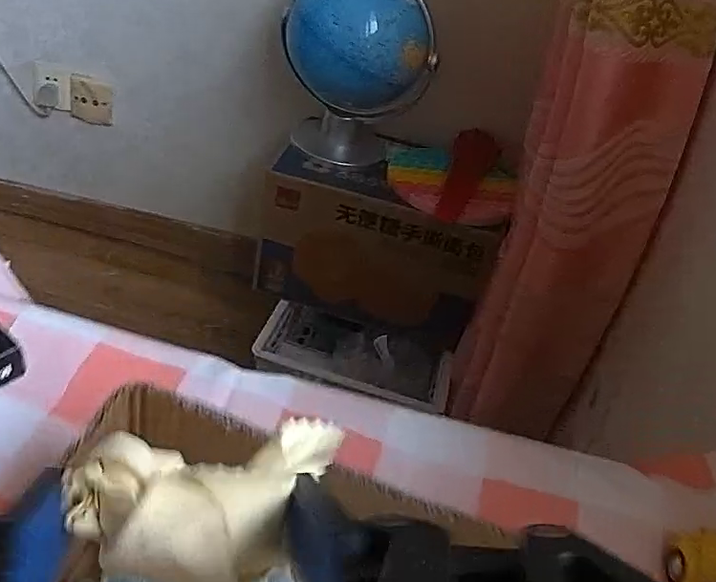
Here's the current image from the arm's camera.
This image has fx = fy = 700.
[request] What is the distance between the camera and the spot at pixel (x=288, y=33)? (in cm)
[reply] ~92 cm
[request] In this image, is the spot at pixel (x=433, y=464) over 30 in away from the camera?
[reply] No
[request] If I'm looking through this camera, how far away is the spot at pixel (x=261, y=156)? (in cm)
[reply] ~121 cm
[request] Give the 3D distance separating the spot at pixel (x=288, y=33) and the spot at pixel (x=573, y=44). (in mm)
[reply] ~420 mm
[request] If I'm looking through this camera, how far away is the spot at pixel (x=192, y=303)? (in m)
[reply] ~1.26 m
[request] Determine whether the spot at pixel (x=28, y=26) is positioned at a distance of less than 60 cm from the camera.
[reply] No
